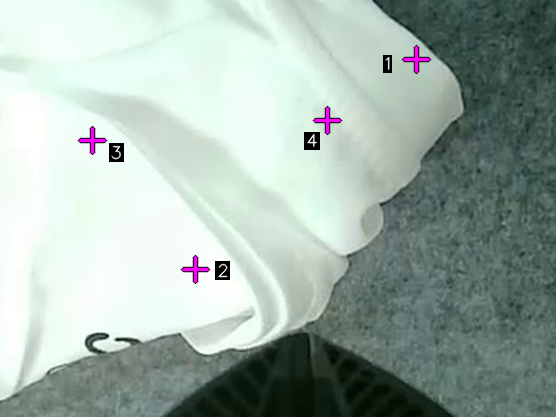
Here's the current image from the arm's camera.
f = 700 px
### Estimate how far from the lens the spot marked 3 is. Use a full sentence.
Looking through the camera, the spot marked 3 is about 168 millimetres away.

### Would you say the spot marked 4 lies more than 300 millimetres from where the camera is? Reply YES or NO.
NO

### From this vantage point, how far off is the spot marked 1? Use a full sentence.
The depth of the spot marked 1 is 164 millimetres.

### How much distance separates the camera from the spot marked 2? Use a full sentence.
In camera coordinates, the spot marked 2 has a depth of 170 millimetres.

